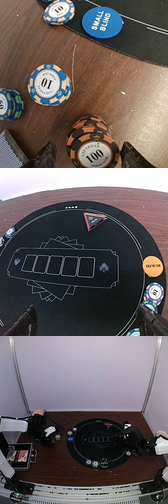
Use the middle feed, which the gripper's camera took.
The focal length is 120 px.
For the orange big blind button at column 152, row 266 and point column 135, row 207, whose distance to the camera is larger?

point column 135, row 207

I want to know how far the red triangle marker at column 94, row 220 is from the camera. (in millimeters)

approx. 309 mm

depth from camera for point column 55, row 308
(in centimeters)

approx. 20.7 cm

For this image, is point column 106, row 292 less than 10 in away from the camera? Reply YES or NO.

YES

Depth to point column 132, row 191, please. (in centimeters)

approx. 38.7 cm

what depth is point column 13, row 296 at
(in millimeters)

approx. 228 mm

